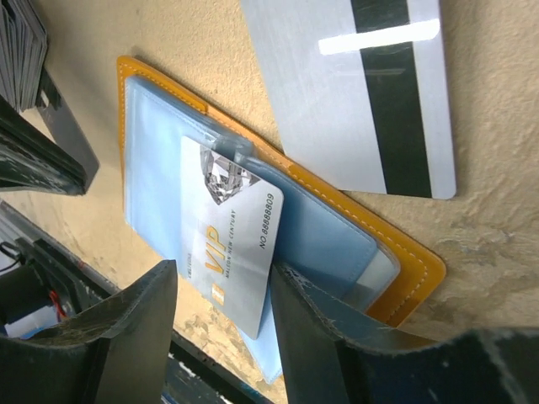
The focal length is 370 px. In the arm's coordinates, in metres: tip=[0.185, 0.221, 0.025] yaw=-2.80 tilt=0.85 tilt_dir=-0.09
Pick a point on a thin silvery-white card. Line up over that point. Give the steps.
Thin silvery-white card: pixel (232, 202)
Where the gripper would land: (237, 262)
Gap right in the picture ≈ -0.003 m
Gap up in the picture ≈ 0.028 m
Picture right, in the arm's axes = (cos(yaw), sin(yaw)) = (cos(-2.80), sin(-2.80)) = (-0.942, -0.335)
Picture up, in the arm's axes = (-sin(yaw), cos(yaw)) = (0.335, -0.942)
Move = gap right × picture right + gap up × picture up = -0.003 × (-0.942, -0.335) + 0.028 × (0.335, -0.942) = (0.012, -0.025) m
New position = tip + move = (0.185, 0.221) + (0.012, -0.025) = (0.197, 0.196) m
Distance to move = √(0.012² + (-0.025)²) = 0.028 m
Lined up before the move (within 0.02 m)? 0.028 ≥ 0.02, so no
